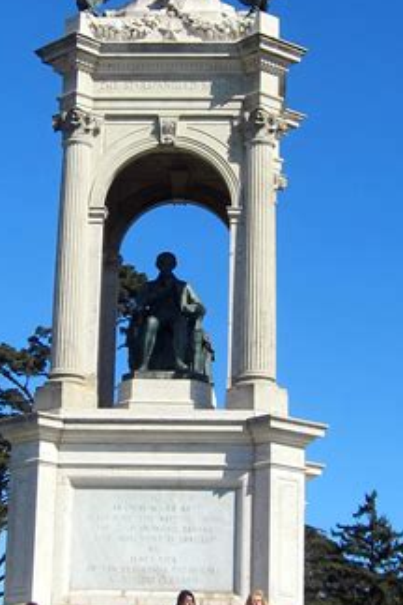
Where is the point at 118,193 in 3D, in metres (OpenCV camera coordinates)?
(-1.22, -1.60, 24.17)

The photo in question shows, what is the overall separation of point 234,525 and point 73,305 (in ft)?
12.1

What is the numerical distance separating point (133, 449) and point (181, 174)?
18.5ft

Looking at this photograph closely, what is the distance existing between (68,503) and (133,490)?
81 centimetres

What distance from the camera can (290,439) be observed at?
19.9m

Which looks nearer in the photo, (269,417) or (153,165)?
(269,417)

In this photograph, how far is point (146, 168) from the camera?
24.0 m

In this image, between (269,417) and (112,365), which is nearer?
(269,417)

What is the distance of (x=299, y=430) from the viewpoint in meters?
19.9

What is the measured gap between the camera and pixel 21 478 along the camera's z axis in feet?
65.9

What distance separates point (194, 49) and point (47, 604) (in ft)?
25.2

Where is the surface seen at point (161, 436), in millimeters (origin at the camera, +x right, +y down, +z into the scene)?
(-487, 1615, 20057)

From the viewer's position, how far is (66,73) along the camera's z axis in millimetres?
22377

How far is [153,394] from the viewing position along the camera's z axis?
2134 centimetres

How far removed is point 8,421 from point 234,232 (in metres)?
3.99

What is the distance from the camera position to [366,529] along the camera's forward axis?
66106mm

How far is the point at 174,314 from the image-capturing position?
22.3 meters

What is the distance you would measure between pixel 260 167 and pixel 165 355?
2.84m

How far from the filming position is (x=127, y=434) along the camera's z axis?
2011 cm

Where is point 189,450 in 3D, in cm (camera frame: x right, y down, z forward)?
(-15, 179, 2004)
